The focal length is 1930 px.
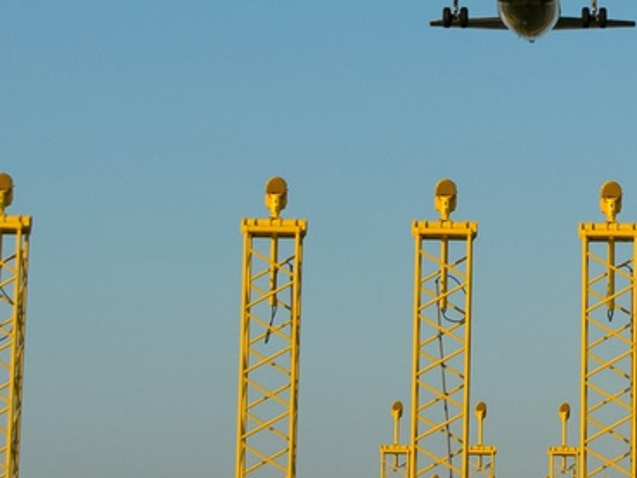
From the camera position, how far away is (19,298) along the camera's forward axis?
24.8 m

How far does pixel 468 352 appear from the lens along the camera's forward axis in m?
24.0

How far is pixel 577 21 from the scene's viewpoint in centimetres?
5285

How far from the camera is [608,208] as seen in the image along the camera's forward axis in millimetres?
24728

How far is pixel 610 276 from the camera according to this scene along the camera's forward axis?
966 inches

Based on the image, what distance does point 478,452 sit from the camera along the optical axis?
42.1m

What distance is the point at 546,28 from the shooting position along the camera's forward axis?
5100 cm
